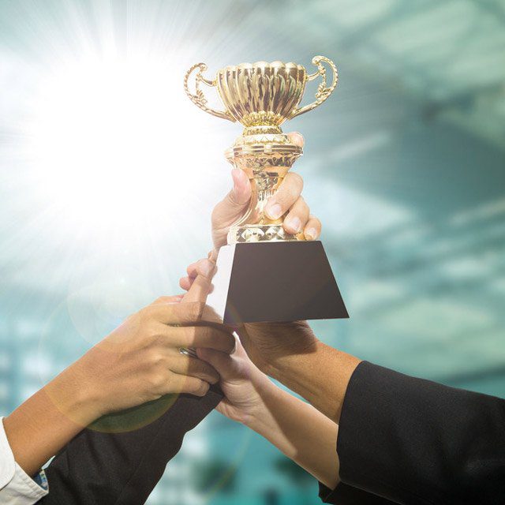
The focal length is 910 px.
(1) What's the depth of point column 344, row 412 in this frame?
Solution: 88.8 cm
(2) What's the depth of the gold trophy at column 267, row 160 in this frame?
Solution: 90.9 cm
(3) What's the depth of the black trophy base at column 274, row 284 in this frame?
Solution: 87.4 cm
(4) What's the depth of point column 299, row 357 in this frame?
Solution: 95.4 cm
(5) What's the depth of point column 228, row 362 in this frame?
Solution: 103.0 cm
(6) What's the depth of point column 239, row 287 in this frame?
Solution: 86.9 cm
